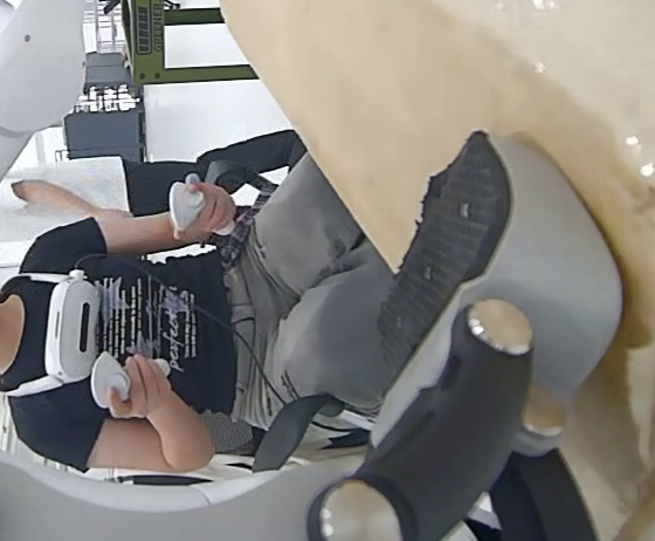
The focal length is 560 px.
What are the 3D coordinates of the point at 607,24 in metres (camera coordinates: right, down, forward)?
(0.039, -0.033, 0.081)

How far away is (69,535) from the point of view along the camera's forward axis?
6.0 centimetres

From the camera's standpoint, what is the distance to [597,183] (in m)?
0.092

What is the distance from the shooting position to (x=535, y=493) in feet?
0.291

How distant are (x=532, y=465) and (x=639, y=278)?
0.098 feet

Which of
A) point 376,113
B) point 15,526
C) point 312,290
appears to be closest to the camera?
point 15,526

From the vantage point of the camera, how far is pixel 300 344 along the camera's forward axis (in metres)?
0.824

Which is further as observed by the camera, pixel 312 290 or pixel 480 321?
pixel 312 290

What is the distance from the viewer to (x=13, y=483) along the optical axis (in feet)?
0.202

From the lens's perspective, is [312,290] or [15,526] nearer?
[15,526]

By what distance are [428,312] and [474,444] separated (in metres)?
0.022

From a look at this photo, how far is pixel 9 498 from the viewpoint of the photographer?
6.0 centimetres

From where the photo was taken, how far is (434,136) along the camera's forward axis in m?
0.131

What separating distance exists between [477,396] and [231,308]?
2.708ft

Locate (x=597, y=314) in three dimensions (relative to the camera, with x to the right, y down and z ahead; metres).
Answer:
(0.036, 0.005, 0.089)

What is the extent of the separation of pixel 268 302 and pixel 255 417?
7.53 inches

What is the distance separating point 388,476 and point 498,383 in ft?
0.062

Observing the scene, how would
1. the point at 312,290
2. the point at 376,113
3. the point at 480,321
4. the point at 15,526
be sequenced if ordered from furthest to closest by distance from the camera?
the point at 312,290 → the point at 376,113 → the point at 480,321 → the point at 15,526

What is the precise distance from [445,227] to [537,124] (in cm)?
2.3

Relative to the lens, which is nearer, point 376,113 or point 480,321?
point 480,321

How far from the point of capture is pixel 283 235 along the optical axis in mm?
833

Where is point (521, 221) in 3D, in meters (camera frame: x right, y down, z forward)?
(0.027, -0.007, 0.088)

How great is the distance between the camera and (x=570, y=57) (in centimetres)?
8.8
